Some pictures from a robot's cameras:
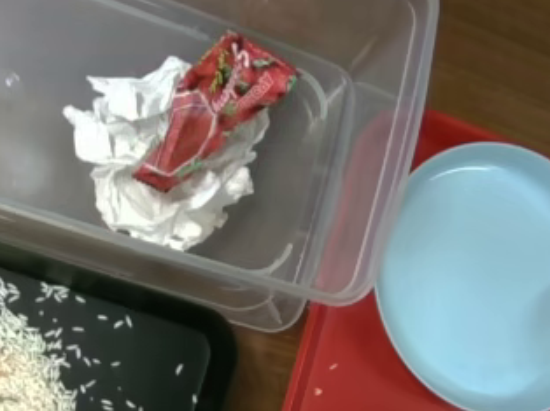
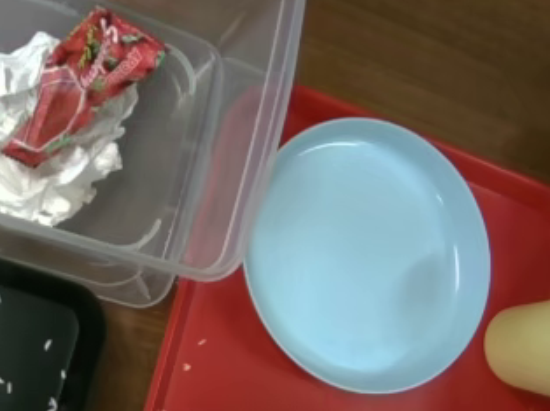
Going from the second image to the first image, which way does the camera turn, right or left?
left
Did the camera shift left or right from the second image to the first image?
left
